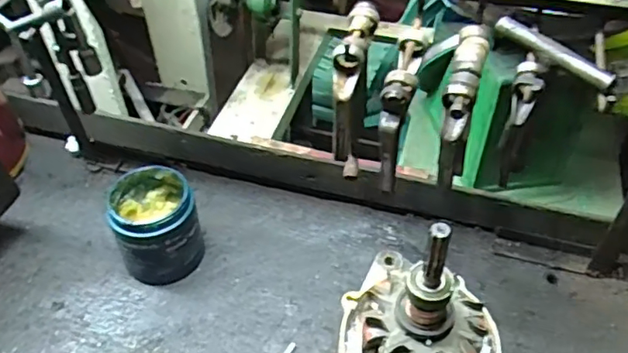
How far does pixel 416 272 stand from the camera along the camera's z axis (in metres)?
0.419

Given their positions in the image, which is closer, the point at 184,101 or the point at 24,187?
the point at 24,187

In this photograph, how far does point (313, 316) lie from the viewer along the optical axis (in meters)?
0.617

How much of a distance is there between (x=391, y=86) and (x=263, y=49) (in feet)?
2.112

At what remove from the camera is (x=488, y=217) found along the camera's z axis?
0.665 m

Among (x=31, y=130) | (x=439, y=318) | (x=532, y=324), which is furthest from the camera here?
(x=31, y=130)

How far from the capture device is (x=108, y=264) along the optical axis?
25.96 inches

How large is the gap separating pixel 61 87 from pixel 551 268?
61.2cm

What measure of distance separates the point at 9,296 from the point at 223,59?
1.871 ft

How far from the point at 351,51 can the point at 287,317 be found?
1.030 ft

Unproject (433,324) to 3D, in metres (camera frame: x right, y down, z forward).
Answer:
(0.091, 0.114, 0.438)

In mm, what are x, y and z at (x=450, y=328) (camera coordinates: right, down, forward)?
(106, 119, 445)

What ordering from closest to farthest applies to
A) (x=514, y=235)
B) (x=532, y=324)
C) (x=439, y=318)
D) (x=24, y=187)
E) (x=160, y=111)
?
(x=439, y=318) < (x=532, y=324) < (x=514, y=235) < (x=24, y=187) < (x=160, y=111)

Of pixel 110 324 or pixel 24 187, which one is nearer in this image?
pixel 110 324

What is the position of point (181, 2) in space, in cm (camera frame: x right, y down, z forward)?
(-25.7, -33.8, 111.0)

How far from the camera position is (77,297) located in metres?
0.633

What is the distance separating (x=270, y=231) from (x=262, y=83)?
38.4 cm

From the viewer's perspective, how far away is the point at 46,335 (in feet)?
1.976

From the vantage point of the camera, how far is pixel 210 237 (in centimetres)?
69.6

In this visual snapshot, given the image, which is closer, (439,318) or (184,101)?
(439,318)

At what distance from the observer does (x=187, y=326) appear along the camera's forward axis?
2.002 feet

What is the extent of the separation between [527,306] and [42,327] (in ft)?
1.701

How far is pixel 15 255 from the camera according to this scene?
0.672 metres
